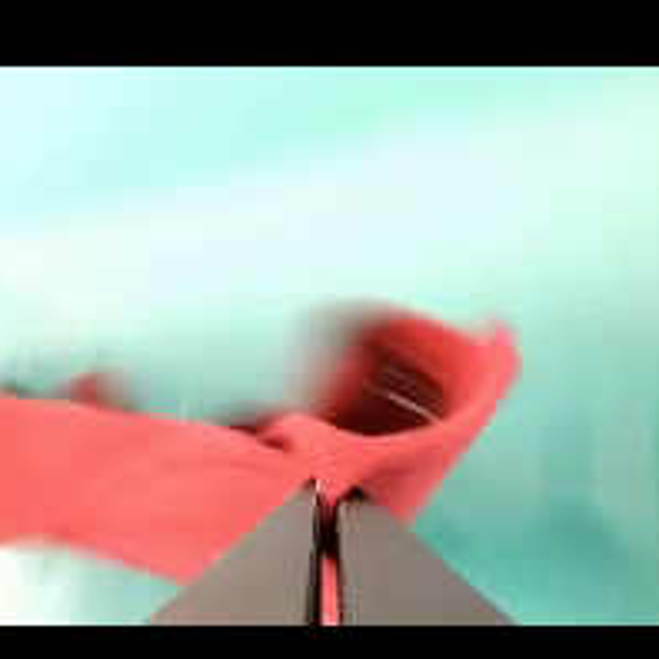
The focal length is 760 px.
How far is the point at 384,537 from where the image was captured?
0.131m

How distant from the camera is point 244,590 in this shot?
110 mm

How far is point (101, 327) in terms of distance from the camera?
0.527m

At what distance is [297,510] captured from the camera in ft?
0.474

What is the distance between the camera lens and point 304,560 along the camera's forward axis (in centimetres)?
12.4

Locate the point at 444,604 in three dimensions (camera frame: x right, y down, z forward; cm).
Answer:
(1.6, 3.9, 10.6)

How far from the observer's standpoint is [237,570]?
0.383 feet

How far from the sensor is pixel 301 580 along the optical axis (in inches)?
4.54

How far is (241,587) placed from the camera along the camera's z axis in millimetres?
111

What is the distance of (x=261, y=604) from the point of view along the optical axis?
106 mm
